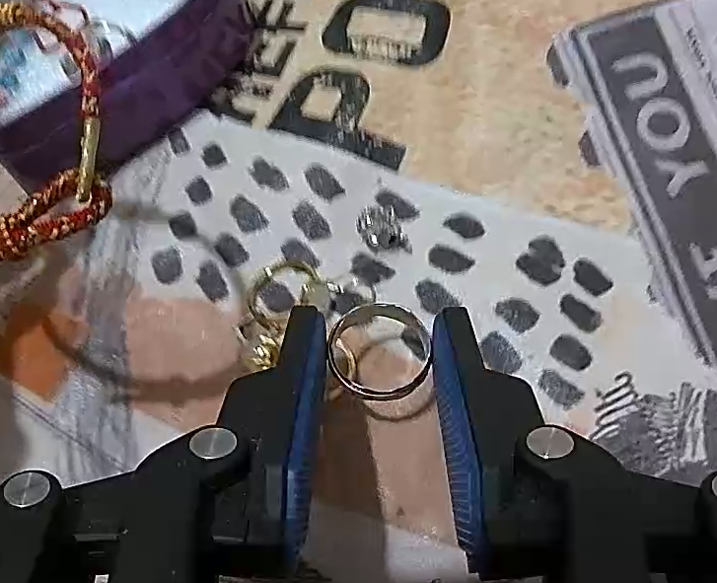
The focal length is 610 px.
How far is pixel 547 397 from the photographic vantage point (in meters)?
0.133

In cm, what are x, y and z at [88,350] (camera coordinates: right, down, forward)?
(-7.0, 1.7, 14.7)

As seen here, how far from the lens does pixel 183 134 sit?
0.574ft

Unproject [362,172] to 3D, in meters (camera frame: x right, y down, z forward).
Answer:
(0.001, -0.032, 0.163)

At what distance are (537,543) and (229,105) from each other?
154 mm

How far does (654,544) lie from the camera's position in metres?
0.069

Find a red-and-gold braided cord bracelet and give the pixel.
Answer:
[34, 157]

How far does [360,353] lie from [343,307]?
13 mm

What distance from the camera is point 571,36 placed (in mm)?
159

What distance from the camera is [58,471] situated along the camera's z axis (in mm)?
133

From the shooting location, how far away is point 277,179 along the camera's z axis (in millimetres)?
165

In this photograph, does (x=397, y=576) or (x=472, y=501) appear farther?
(x=397, y=576)

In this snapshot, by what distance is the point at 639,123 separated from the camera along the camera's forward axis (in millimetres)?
152

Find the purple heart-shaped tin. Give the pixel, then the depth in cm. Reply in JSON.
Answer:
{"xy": [152, 38], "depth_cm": 15.1}

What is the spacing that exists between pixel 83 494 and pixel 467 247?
0.109 m

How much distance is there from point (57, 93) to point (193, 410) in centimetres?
9.1

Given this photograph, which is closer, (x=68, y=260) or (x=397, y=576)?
(x=397, y=576)

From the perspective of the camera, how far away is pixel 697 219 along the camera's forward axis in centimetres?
14.3

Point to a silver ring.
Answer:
(379,363)

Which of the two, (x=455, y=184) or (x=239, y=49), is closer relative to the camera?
(x=455, y=184)
